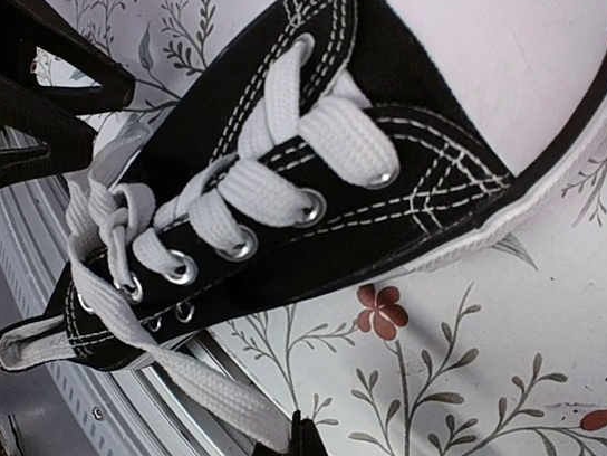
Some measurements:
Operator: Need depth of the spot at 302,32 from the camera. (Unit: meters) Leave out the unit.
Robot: 0.084
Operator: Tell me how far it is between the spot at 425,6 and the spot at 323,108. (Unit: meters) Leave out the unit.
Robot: 0.030
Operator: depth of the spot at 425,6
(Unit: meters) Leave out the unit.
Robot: 0.063
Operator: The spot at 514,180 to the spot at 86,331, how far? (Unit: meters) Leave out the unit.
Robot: 0.118
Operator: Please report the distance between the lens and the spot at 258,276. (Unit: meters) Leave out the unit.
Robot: 0.098
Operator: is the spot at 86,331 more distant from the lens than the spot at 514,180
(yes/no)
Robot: Yes
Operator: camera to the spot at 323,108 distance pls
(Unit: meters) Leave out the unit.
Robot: 0.067
